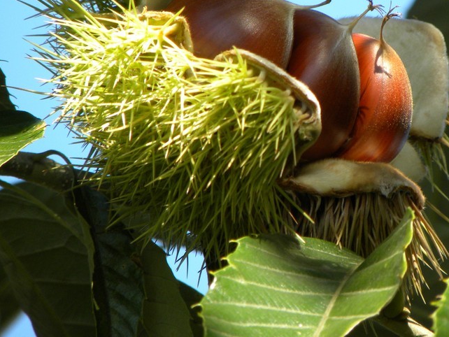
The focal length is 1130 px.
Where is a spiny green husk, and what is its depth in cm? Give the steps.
Pixel: (177, 128)
Endpoints: (54, 22), (289, 225)
Apparent span = sqrt((289 - 54)**2 + (225 - 22)**2) = 311 px
Physical span ~ 6.1 cm
Distance from the camera = focal length * physical span / apparent span = 1130 * 6.1 / 311 = 22.2 cm
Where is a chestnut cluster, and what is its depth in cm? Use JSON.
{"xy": [313, 61], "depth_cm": 23.2}
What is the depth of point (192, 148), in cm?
21.8
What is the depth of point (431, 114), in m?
0.259
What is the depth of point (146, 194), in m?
0.227
